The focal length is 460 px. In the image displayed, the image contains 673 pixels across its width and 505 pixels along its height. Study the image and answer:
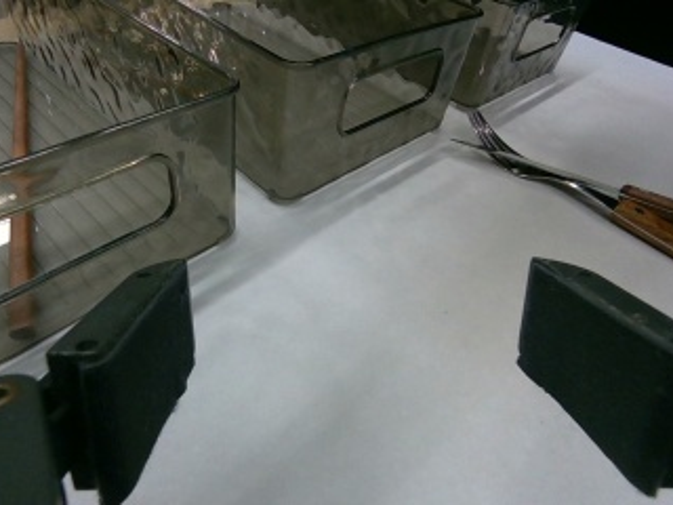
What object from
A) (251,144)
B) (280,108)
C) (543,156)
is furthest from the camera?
(543,156)

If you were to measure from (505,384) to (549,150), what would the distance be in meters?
0.202

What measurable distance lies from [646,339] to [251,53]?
0.180 m

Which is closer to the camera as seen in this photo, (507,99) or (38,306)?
(38,306)

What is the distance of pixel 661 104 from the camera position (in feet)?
1.321

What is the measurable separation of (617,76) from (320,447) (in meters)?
0.451

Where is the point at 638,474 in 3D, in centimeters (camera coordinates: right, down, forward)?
(4.8, 3.5, 7.4)

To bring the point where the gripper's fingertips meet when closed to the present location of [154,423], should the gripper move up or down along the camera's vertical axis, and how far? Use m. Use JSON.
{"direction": "down", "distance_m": 0.021}

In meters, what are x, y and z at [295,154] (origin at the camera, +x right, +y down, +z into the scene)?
(-0.020, -0.047, 0.221)

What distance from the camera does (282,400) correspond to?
16.5cm

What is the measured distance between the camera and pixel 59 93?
0.280 meters

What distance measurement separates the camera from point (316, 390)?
0.170 meters

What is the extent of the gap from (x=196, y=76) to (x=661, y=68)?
0.489 meters

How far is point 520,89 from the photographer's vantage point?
15.07 inches

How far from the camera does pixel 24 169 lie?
12.3 centimetres

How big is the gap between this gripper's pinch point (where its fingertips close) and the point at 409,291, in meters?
0.102

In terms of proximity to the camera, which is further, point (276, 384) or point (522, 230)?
point (522, 230)

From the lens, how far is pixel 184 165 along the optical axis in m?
0.167

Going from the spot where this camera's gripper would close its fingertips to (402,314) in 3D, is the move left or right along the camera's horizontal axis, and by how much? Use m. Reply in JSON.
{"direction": "right", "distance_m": 0.023}

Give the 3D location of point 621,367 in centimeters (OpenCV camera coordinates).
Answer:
(4.6, 1.9, 7.5)

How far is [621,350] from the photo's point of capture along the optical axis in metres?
0.074

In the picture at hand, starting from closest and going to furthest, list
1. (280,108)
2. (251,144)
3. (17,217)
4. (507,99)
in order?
(17,217) < (280,108) < (251,144) < (507,99)

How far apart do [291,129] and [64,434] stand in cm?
17.0

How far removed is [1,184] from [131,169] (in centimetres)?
3.8

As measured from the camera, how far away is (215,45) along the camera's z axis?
211 mm

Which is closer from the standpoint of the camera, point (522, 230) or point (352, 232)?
point (352, 232)

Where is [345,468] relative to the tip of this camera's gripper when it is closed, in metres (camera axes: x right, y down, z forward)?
(-0.003, 0.064, 0.038)
